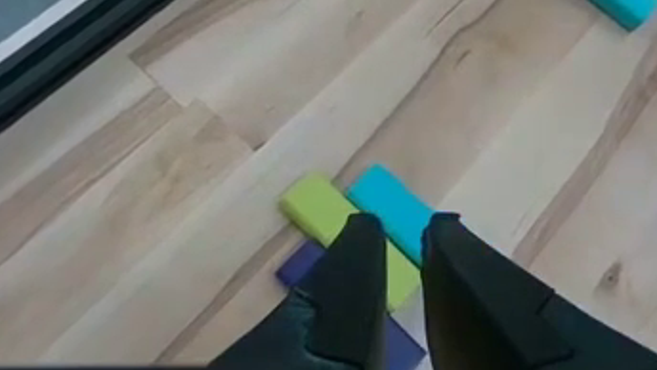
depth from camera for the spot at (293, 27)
346 mm
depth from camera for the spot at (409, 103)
340 mm
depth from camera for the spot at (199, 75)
332 mm
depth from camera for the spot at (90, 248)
300 mm
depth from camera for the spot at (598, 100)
353 mm
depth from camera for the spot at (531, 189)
332 mm
